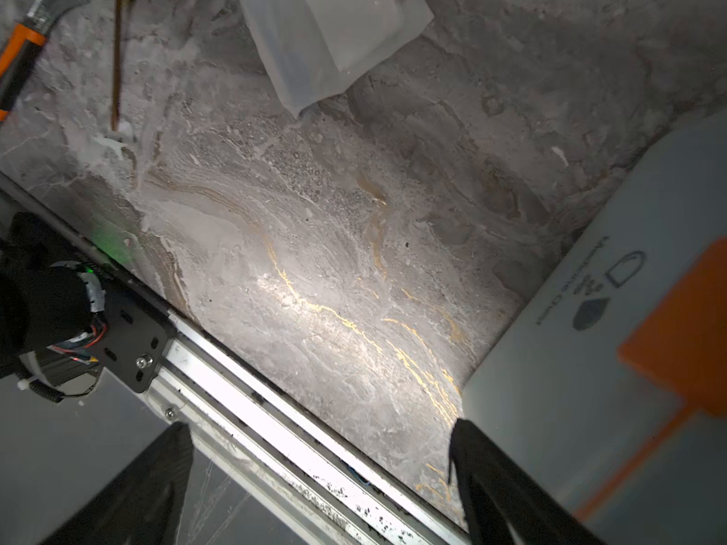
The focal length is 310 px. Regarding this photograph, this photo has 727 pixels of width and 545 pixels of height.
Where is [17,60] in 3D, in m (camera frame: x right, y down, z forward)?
(-0.322, -0.184, 0.240)

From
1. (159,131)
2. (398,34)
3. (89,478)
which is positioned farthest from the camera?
(89,478)

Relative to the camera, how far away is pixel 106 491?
0.062 m

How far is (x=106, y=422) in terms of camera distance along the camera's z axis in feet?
0.884

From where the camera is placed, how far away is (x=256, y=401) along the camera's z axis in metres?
0.252

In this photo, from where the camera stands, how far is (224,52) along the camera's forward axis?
8.81 inches

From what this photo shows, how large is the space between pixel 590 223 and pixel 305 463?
26.4 centimetres

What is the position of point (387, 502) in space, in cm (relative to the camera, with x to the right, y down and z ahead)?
(1.7, 16.8, 24.7)

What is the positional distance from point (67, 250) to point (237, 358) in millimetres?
187

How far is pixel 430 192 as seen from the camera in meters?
0.221

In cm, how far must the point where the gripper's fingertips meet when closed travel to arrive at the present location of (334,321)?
14.2

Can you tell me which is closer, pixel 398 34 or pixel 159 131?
pixel 398 34

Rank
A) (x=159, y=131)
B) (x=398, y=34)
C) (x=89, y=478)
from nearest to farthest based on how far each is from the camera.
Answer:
(x=398, y=34) → (x=159, y=131) → (x=89, y=478)

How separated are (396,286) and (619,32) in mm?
197

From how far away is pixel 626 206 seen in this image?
187 mm

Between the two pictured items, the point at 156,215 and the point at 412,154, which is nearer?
the point at 412,154

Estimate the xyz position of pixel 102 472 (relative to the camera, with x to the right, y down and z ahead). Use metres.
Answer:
(-0.260, 0.186, 0.275)

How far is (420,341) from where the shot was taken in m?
0.231

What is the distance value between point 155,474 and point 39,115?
1.164 feet

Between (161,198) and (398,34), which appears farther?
(161,198)

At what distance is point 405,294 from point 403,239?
0.038m

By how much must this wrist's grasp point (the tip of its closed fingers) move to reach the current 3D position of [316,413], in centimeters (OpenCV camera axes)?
(-2.8, 5.7, 15.0)

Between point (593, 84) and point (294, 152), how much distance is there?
0.197 meters

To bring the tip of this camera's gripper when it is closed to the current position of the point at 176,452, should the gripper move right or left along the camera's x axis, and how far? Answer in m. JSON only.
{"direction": "left", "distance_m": 0.041}

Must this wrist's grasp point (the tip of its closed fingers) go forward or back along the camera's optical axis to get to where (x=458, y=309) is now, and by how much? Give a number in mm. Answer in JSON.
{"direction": "forward", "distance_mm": 131}

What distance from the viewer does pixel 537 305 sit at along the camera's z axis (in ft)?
0.678

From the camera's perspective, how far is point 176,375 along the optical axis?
26.0cm
